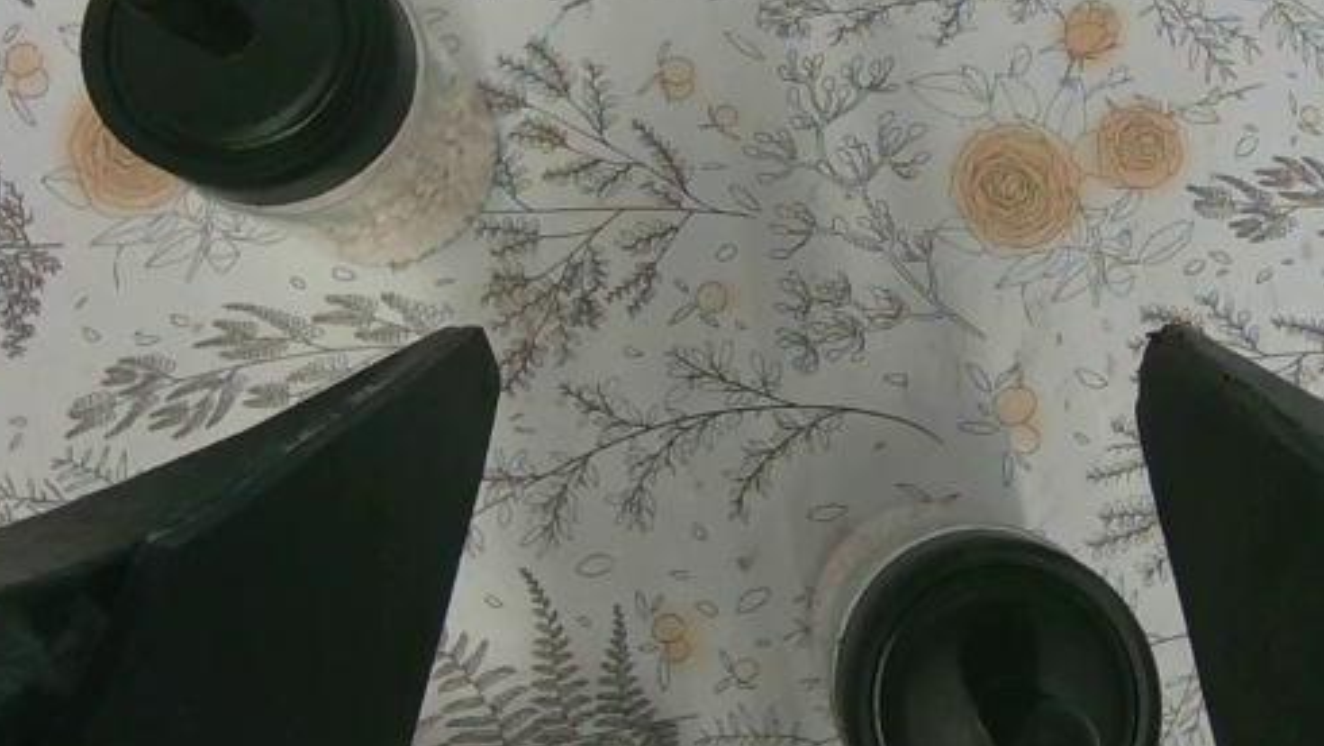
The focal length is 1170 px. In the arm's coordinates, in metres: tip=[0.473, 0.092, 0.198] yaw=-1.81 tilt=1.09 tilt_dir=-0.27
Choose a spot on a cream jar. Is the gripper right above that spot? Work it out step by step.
Cream jar: pixel (995, 690)
Where the gripper would land: (784, 413)
Gap right in the image ≈ 0.038 m
Gap up in the image ≈ -0.056 m
Image right, in the arm's axes = (cos(yaw), sin(yaw)) = (cos(-1.81), sin(-1.81)) = (-0.237, -0.972)
Image up, in the arm's axes = (-sin(yaw), cos(yaw)) = (0.972, -0.237)
Move = gap right × image right + gap up × image up = 0.038 × (-0.237, -0.972) + (-0.056) × (0.972, -0.237) = (-0.063, -0.024) m
Goal = tip + move = (0.473, 0.092) + (-0.063, -0.024) = (0.410, 0.068) m
Length of the move = √((-0.063)² + (-0.024)²) = 0.067 m
Lined up (within 0.02 m)? 0.067 ≥ 0.02, so no
